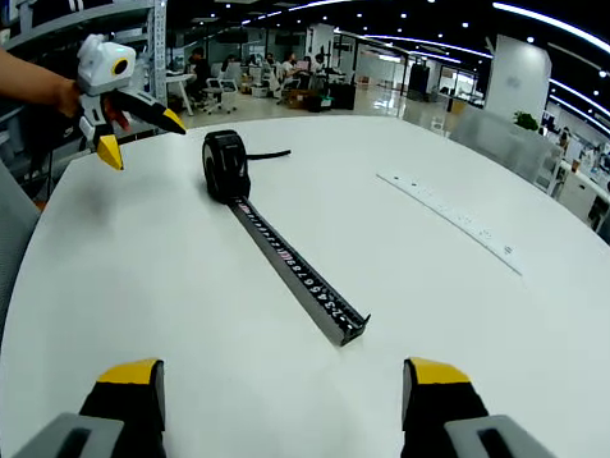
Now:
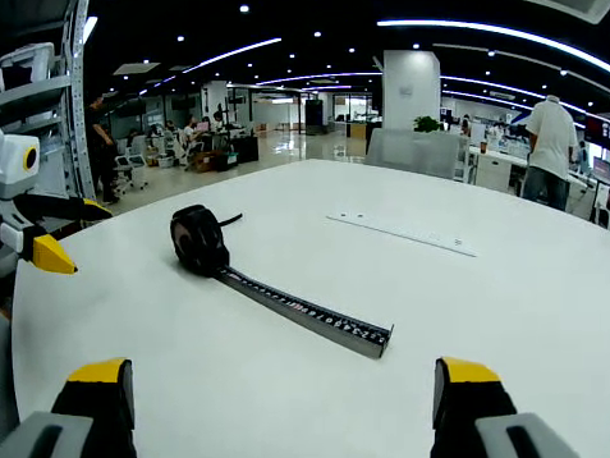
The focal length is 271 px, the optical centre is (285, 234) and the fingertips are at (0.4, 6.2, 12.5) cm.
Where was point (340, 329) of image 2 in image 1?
[314, 296]
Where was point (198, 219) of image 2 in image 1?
[223, 143]
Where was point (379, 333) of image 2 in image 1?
[353, 318]
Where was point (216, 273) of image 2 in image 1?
[231, 201]
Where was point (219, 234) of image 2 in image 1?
[241, 163]
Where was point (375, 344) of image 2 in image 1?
[340, 329]
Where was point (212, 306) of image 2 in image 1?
[211, 232]
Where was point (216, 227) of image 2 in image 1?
[241, 155]
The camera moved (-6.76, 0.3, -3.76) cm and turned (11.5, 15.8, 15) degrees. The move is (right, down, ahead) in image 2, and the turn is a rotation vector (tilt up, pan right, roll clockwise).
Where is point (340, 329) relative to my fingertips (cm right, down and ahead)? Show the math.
Match in image 1: (314, 296)
Lens distortion: small
With the camera's turn undone = (314, 296) rotated by (-11.5, -15.8, -15) degrees = (263, 356)
Parallax in x = 263 - 340 = -77 px
Pixels from centre = 263 - 285 = -22 px
Depth = (focal length × move right - pixels from centre × move ahead) / parallax = (271 × (-6.76) - (-22) × (-3.76)) / (-77) = (-1831.96 - 82.72) / (-77) = -1914.68 / (-77) = 24.9 cm
Right of the camera ≈ 5.3 cm
Down from the camera ≈ 9.2 cm
Offset = (right, down, depth) - fingertips = (5.3, 9.2, 24.9) - (0.4, 6.2, 12.5) = (4.9, 3.0, 12.4) cm
If I closed now, would that point be between the fingertips? no
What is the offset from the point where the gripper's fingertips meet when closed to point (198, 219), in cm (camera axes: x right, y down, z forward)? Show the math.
Match in image 1: (223, 143)
Lens distortion: small
With the camera's turn undone = (223, 143) rotated by (-11.5, -15.8, -15) degrees = (125, 224)
Parallax in x = 125 - 198 = -73 px
Pixels from centre = 125 - 285 = -160 px
Depth = (focal length × move right - pixels from centre × move ahead) / parallax = (271 × (-6.76) - (-160) × (-3.76)) / (-73) = (-1831.96 - 601.6) / (-73) = -2433.56 / (-73) = 33.3 cm
Right of the camera ≈ -11.1 cm
Down from the camera ≈ -2.0 cm
Offset = (right, down, depth) - fingertips = (-11.1, -2.0, 33.3) - (0.4, 6.2, 12.5) = (-11.5, -8.2, 20.8) cm
If I closed now, would that point be between the fingertips? no
